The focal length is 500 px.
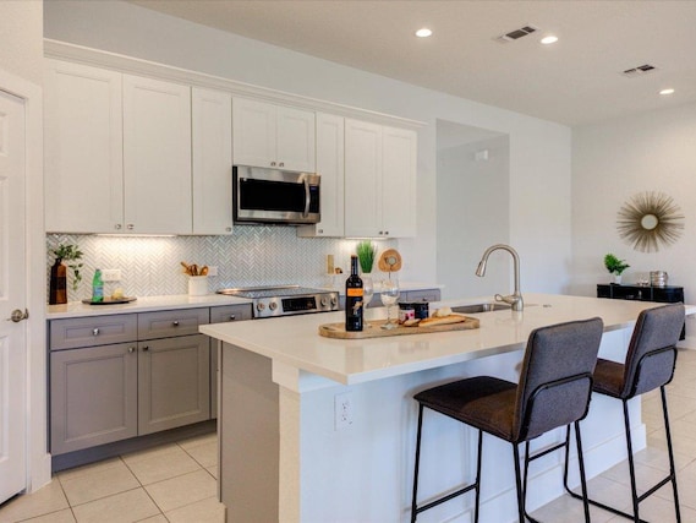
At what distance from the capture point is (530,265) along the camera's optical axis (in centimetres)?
673

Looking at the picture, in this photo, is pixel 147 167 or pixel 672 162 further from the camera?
pixel 672 162

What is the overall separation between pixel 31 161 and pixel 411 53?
322 cm

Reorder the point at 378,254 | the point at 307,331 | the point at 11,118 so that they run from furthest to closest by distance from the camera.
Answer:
the point at 378,254
the point at 11,118
the point at 307,331

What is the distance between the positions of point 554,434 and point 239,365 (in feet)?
5.63

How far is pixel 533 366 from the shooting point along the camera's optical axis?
165 centimetres

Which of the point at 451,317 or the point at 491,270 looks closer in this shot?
the point at 451,317

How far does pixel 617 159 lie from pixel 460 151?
6.81ft

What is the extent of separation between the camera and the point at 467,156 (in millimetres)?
7133

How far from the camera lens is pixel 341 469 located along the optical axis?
1.77 metres

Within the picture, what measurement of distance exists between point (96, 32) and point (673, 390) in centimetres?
548

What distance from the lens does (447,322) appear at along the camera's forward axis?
214 cm

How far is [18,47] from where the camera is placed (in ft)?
8.29

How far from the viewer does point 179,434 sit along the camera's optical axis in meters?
3.30

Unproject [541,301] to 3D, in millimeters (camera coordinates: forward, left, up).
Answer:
(3231, -1240, -259)

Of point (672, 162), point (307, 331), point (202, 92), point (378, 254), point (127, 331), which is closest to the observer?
point (307, 331)

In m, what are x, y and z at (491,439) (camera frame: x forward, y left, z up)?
(2.31, -0.66, -0.81)

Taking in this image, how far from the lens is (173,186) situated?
11.2 feet

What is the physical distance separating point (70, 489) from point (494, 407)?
7.43ft

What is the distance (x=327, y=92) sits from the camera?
468 centimetres

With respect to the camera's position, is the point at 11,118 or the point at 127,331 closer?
the point at 11,118

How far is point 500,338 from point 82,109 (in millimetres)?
2770

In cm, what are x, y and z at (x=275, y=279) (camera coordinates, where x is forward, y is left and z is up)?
(433, 63, -16)
